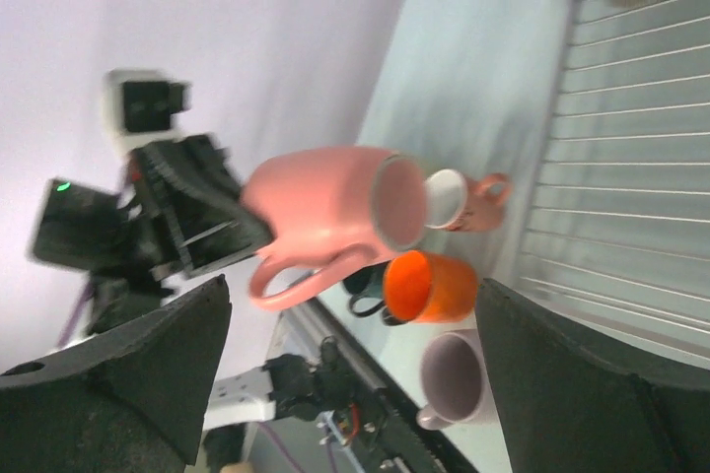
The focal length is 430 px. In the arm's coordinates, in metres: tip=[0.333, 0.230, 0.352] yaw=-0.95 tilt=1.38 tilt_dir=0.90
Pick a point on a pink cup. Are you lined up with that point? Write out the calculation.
Pink cup: at (336, 197)
Where the gripper would land if it went straight down: (701, 338)
Gap right in the picture ≈ -0.055 m
Gap up in the picture ≈ 0.061 m
Picture right, in the arm's axes = (cos(yaw), sin(yaw)) = (cos(-0.95), sin(-0.95)) = (0.582, -0.813)
Picture up, in the arm's axes = (-sin(yaw), cos(yaw)) = (0.813, 0.582)
Move = gap right × picture right + gap up × picture up = -0.055 × (0.582, -0.813) + 0.061 × (0.813, 0.582) = (0.018, 0.080) m
New position = tip + move = (0.333, 0.230) + (0.018, 0.080) = (0.351, 0.310) m
Length of the move = √(0.018² + 0.080²) = 0.082 m
Lined up (within 0.02 m)? 0.082 ≥ 0.02, so no
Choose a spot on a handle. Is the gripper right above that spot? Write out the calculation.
Handle: at (354, 258)
Where the gripper would land if it went straight down: (701, 338)
Gap right in the picture ≈ -0.060 m
Gap up in the picture ≈ 0.031 m
Picture right, in the arm's axes = (cos(yaw), sin(yaw)) = (cos(-0.95), sin(-0.95)) = (0.582, -0.813)
Picture up, in the arm's axes = (-sin(yaw), cos(yaw)) = (0.813, 0.582)
Move = gap right × picture right + gap up × picture up = -0.060 × (0.582, -0.813) + 0.031 × (0.813, 0.582) = (-0.010, 0.067) m
New position = tip + move = (0.333, 0.230) + (-0.010, 0.067) = (0.323, 0.297) m
Length of the move = √((-0.010)² + 0.067²) = 0.068 m
Lined up (within 0.02 m)? 0.068 ≥ 0.02, so no
